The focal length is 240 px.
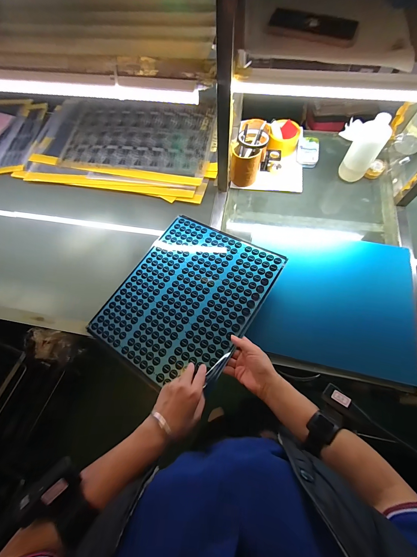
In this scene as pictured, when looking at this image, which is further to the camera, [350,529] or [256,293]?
[256,293]

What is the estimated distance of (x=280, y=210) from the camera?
748mm

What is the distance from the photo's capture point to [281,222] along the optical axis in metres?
0.715

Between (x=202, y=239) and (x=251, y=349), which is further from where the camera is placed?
(x=202, y=239)

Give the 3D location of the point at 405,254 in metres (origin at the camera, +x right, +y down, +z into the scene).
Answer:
(0.531, -0.062, 0.662)

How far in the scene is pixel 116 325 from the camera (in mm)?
588

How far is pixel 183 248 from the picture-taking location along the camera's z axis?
668 mm

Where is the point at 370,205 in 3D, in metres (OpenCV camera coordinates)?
(0.492, -0.219, 0.750)

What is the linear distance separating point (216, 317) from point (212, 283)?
0.296 ft

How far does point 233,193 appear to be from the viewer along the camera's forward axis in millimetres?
763

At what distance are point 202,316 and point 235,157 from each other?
46.0cm

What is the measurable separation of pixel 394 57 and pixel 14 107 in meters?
1.332

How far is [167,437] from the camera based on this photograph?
0.355m

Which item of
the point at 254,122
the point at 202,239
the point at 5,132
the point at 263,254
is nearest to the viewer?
the point at 263,254

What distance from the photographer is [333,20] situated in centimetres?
48.6

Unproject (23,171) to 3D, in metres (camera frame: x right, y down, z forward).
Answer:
(-0.640, -0.368, 0.838)

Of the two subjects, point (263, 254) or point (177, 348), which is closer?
point (177, 348)

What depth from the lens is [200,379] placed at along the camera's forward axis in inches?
16.80

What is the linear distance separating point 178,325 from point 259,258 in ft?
0.841

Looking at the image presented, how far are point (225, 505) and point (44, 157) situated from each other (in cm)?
106.9

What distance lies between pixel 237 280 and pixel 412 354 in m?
0.427

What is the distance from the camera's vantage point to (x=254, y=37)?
49.4cm

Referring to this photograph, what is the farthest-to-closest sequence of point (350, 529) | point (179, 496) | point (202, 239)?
point (202, 239), point (179, 496), point (350, 529)
